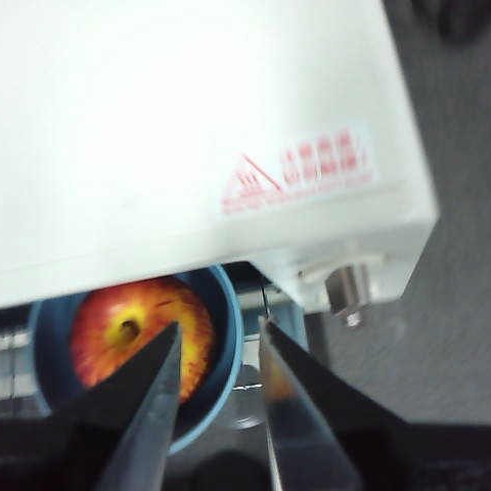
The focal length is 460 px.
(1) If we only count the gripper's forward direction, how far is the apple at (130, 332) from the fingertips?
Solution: About 8.0 cm
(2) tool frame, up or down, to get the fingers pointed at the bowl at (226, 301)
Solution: Down
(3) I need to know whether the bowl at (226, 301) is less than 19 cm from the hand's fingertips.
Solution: Yes
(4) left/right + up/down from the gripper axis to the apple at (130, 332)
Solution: 4.6 cm to the left, 5.0 cm down
